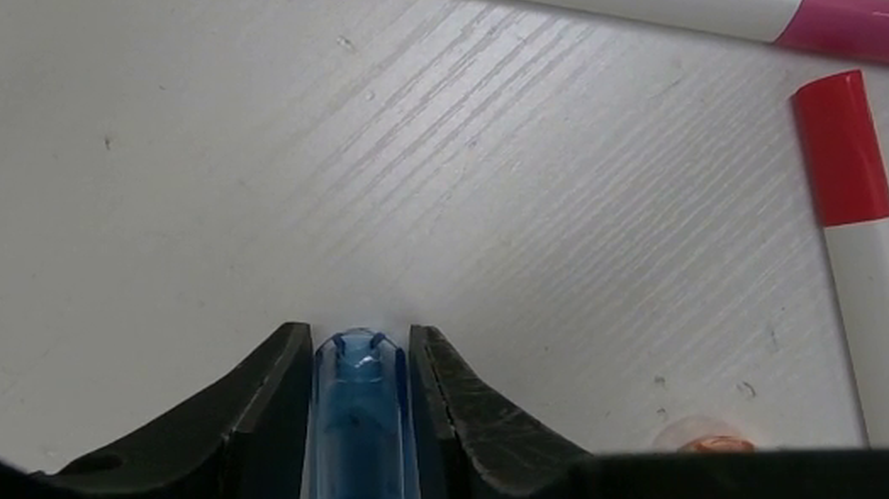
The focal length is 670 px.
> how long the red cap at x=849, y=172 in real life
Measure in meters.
0.031 m.
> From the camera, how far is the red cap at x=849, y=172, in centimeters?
13.4 cm.
